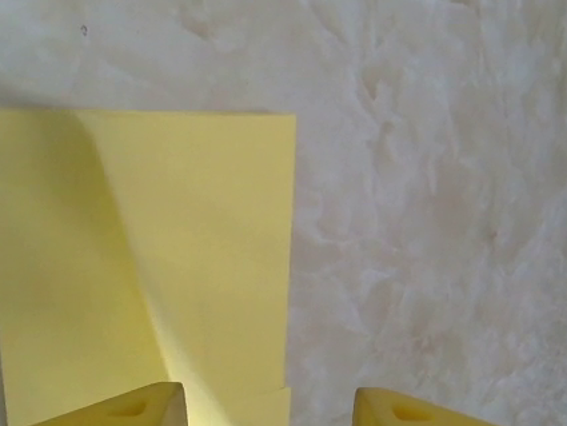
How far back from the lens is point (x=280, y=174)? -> That's 18.4cm.
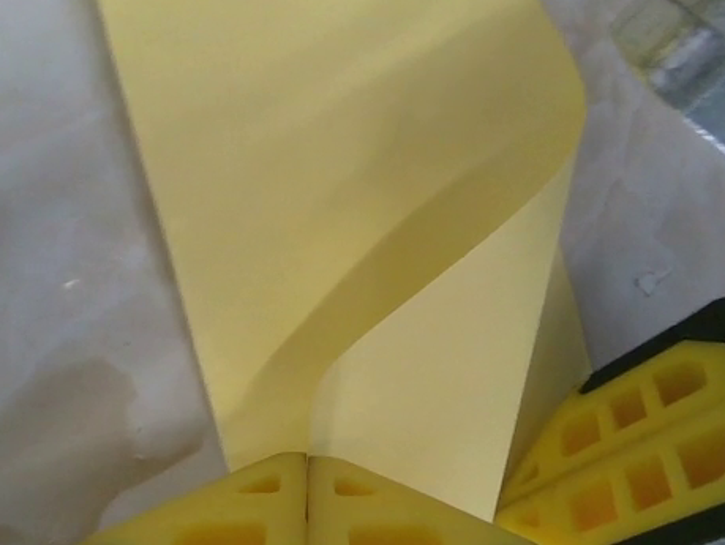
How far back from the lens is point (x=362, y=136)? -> That's 13.3cm.
